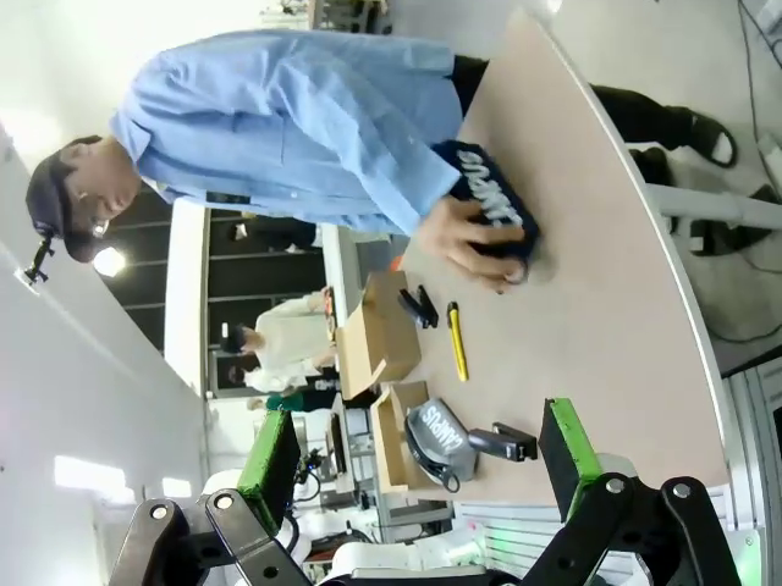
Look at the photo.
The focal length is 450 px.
1. need width of the grey pouch
10.3 cm.
